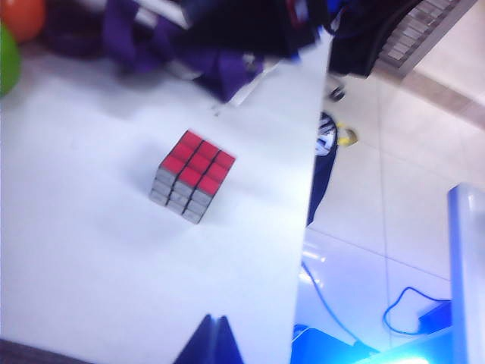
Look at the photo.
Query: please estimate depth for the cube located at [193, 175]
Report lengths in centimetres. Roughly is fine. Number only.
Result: 32
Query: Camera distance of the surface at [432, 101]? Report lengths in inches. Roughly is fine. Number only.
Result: 89
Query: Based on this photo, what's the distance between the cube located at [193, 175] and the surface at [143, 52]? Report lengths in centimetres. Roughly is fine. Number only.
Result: 18
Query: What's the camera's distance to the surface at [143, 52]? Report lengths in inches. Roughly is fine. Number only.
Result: 16
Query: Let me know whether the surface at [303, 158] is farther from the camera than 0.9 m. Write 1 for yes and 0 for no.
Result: 0
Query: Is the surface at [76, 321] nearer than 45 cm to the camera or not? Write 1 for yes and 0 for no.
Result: 1
